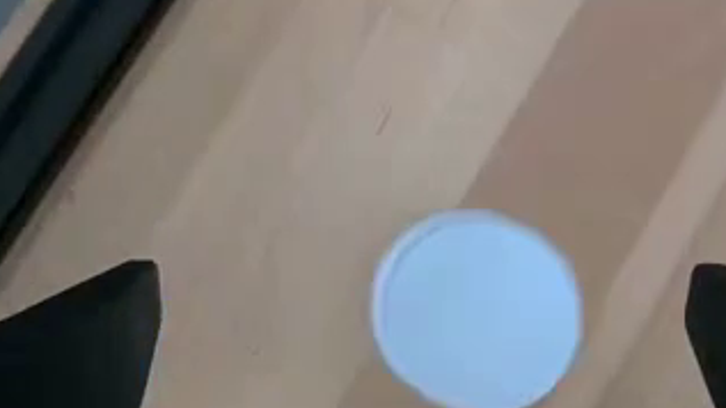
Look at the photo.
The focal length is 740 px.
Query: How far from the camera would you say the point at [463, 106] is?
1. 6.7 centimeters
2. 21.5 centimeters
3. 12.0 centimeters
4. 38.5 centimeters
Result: 2. 21.5 centimeters
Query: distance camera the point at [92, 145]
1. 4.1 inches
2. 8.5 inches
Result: 2. 8.5 inches
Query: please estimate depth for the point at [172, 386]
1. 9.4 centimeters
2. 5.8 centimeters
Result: 1. 9.4 centimeters
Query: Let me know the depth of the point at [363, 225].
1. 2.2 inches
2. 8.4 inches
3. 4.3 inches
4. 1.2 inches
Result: 2. 8.4 inches
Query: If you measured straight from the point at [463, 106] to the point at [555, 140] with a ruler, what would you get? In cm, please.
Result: 2.8 centimeters
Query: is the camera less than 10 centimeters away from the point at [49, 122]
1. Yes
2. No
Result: 2. No
